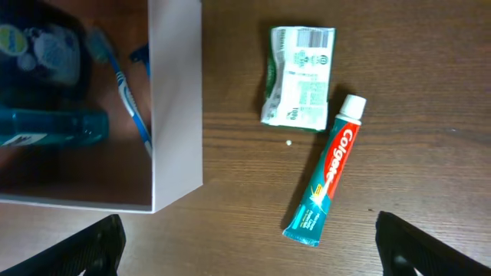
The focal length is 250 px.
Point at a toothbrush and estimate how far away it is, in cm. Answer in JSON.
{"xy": [126, 92], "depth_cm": 27.9}
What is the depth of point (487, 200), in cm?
20.9
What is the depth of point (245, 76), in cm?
25.2
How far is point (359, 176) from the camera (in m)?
0.23
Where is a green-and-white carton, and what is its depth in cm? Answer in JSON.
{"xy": [298, 75], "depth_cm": 21.1}
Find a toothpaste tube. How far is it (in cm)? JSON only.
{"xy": [326, 181], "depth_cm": 22.3}
